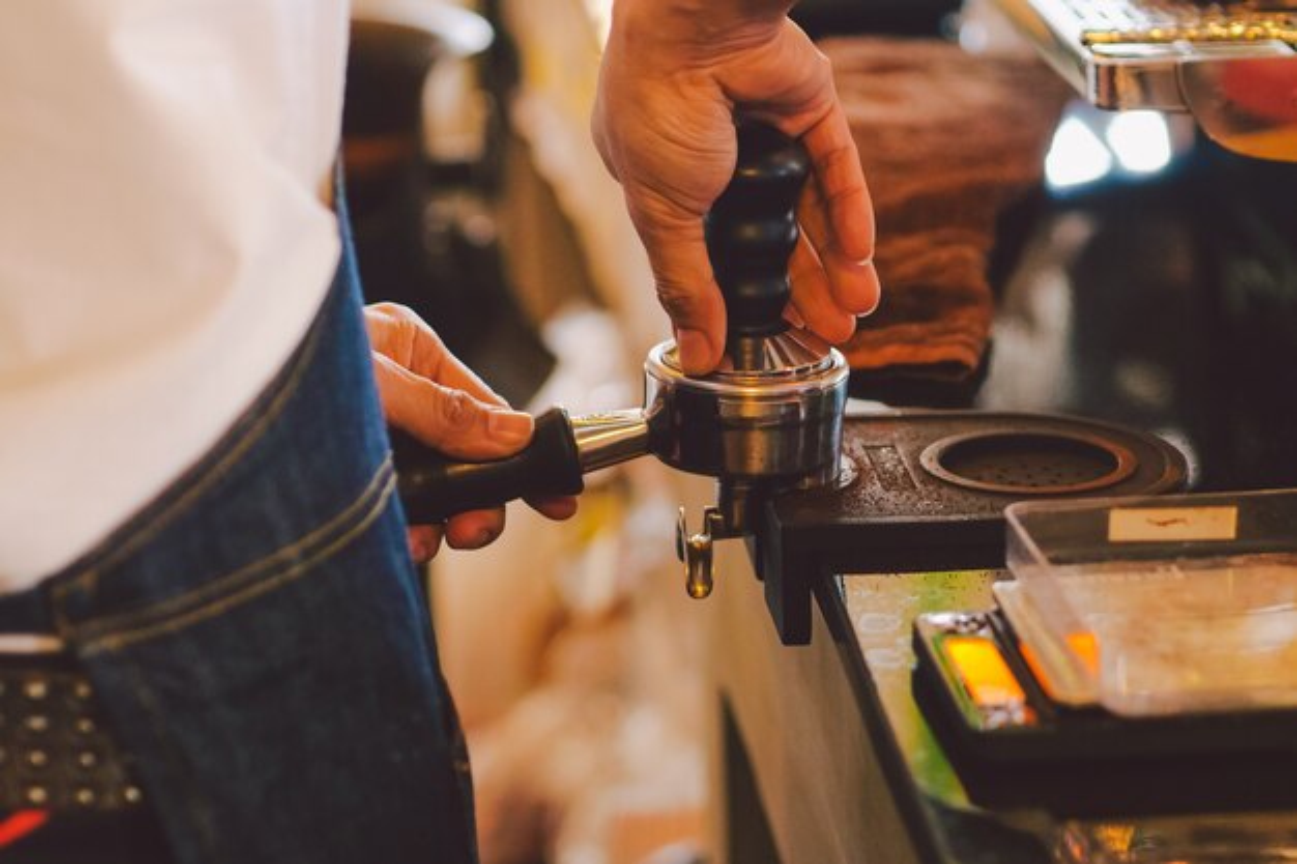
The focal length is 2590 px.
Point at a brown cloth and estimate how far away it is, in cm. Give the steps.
Location: (937, 191)
Endpoints: (920, 378), (949, 46)
Apparent size = sqrt((949 - 920)^2 + (378 - 46)^2) = 333 px
Actual size ≈ 14.0 cm
Depth = focal length * actual size / apparent size = 2590 * 14.0 / 333 = 108.9 cm
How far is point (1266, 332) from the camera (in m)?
0.99
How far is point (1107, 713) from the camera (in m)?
0.68
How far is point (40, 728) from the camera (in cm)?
69.8
